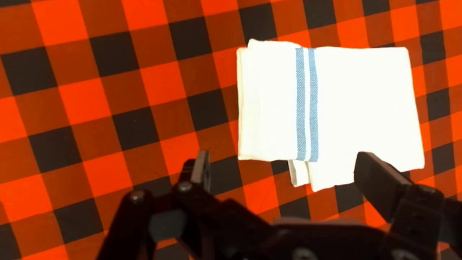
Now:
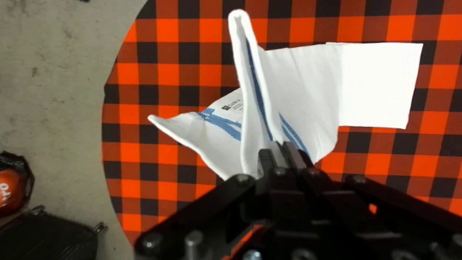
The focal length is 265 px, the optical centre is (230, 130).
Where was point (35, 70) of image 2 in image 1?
out of view
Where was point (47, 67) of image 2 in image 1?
out of view
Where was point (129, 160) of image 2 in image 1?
out of view
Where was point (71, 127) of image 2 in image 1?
out of view
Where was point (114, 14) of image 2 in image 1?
out of view
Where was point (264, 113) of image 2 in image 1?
moved
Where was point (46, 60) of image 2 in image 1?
out of view
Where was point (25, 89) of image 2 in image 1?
out of view
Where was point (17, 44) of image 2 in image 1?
out of view
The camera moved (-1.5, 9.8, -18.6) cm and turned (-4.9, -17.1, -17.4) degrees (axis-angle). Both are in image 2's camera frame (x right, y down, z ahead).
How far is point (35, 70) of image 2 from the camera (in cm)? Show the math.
In image 1: out of view, so can't triangulate
Depth ≈ 131.7 cm
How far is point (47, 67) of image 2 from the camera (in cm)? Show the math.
In image 1: out of view, so can't triangulate
Depth ≈ 131.0 cm
